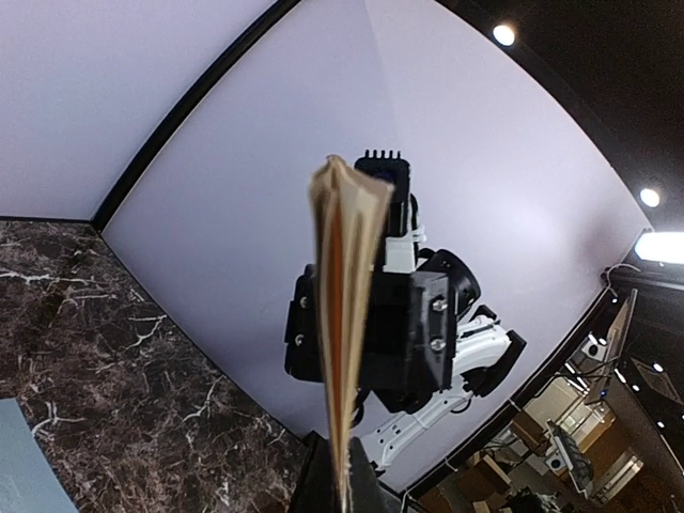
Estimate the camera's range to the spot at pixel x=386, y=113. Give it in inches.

29 inches

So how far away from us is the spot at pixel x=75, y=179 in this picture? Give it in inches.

25 inches

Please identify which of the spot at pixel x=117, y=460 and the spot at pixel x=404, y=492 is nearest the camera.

The spot at pixel x=117, y=460

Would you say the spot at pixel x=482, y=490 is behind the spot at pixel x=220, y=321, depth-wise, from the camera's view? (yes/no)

Yes

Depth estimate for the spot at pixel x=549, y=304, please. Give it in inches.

28 inches

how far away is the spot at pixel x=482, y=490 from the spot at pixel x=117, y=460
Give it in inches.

145 inches

